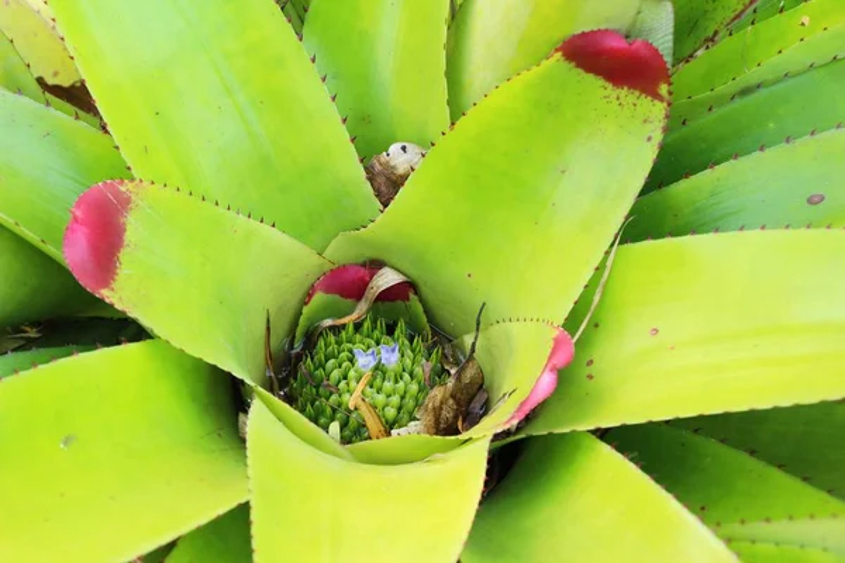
> From the camera, how far is the withered leaf fragment seen at column 452, row 400 (centimeters)? Digits only.
48.8
> what is distance between the withered leaf fragment seen at column 452, row 400 and the green leaf seen at column 518, row 193
[centimeters] Digits only.
8.1
> Could you estimate how far the point at column 57, row 483 is from the camera (centimeters)? Digits only.
42.7
> How far is the green flower bud seen at column 345, row 375 to the point at column 358, row 338 (centimeters)? Digits only.
1.9
